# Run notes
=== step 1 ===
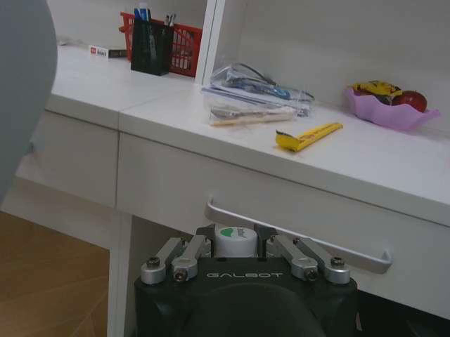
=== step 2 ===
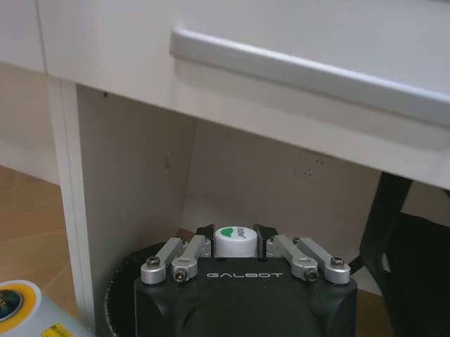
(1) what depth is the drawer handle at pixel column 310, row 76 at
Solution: Roughly 18.2 centimeters
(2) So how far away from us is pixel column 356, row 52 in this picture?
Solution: Roughly 17.9 centimeters
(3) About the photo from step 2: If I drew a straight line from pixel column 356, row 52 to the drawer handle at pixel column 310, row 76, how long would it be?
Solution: Roughly 3.3 centimeters
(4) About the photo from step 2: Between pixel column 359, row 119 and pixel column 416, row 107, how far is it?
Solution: Roughly 3.3 centimeters
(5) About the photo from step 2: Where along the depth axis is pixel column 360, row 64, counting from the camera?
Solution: Roughly 18.2 centimeters
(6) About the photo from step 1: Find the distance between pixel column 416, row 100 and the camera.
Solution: Roughly 60.8 centimeters
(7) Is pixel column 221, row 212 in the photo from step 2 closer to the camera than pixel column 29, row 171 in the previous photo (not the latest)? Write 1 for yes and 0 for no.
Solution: 0
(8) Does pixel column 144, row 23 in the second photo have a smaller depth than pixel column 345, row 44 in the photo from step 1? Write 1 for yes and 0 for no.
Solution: 1
